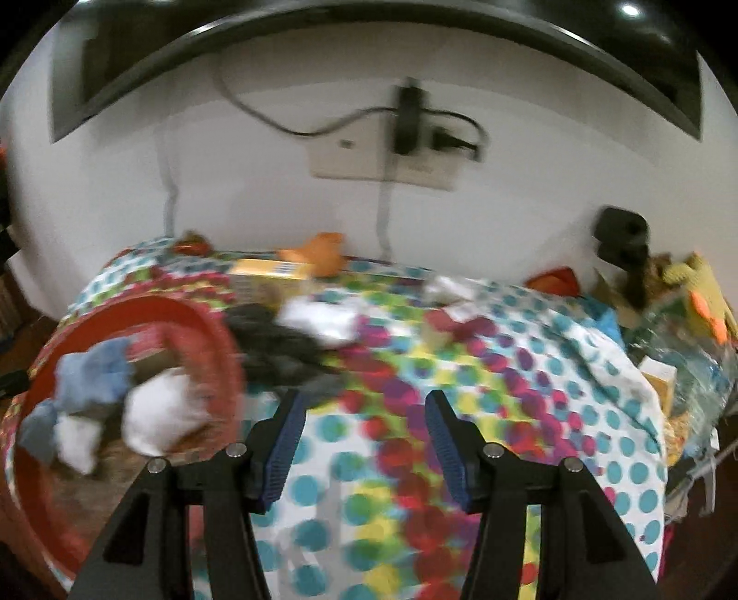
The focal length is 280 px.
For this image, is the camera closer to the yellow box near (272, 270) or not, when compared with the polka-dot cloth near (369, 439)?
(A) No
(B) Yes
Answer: A
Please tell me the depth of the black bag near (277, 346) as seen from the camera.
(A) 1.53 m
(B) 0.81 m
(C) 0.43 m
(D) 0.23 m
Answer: D
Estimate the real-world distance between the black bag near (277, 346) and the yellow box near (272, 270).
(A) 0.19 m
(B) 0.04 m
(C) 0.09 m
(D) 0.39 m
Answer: C
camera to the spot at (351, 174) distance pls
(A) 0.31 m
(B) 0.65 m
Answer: A
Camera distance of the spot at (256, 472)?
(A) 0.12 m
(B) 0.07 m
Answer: B
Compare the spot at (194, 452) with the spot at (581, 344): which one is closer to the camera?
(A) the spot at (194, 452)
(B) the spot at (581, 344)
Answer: A
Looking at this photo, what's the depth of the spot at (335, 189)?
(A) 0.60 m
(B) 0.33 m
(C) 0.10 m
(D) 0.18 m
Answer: B
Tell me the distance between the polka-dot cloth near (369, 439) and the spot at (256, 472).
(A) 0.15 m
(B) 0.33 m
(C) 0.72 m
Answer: A
